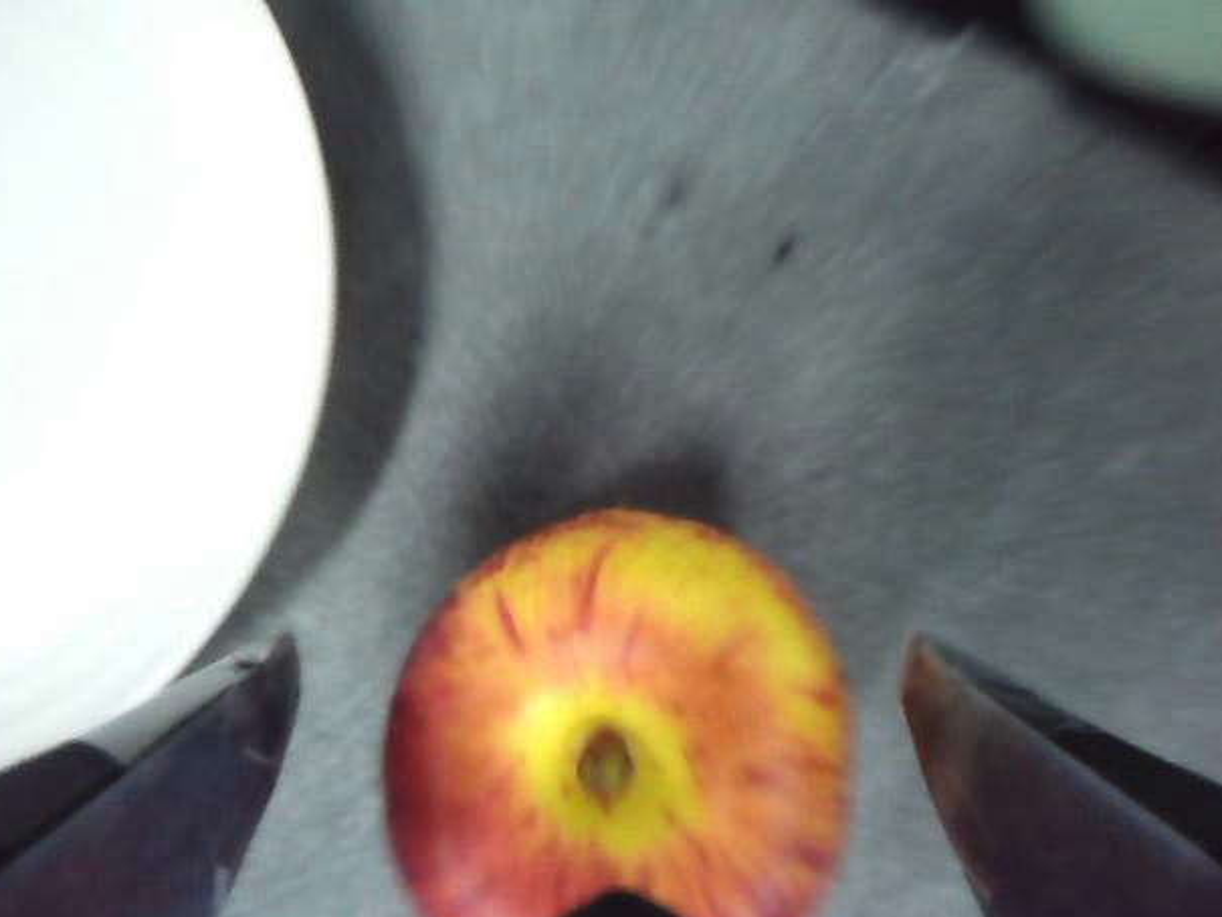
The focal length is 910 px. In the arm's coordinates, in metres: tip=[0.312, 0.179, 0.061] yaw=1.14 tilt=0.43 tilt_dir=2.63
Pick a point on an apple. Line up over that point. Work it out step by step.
Apple: pixel (621, 738)
Going straight down, the gripper lands at: (604, 657)
Gap right in the picture ≈ 0.002 m
Gap up in the picture ≈ -0.008 m
Picture right, in the arm's axes = (cos(yaw), sin(yaw)) = (cos(1.14), sin(1.14)) = (0.418, 0.909)
Picture up, in the arm's axes = (-sin(yaw), cos(yaw)) = (-0.909, 0.418)
Move = gap right * picture right + gap up * picture up = 0.002 * (0.418, 0.909) + (-0.008) * (-0.909, 0.418) = (0.008, -0.002) m
Goal = tip + move = (0.312, 0.179) + (0.008, -0.002) = (0.320, 0.177) m
Length of the move = sqrt(0.008^2 + (-0.002)^2) = 0.008 m
Already lined up (within 0.02 m)? 0.008 < 0.02, so yes
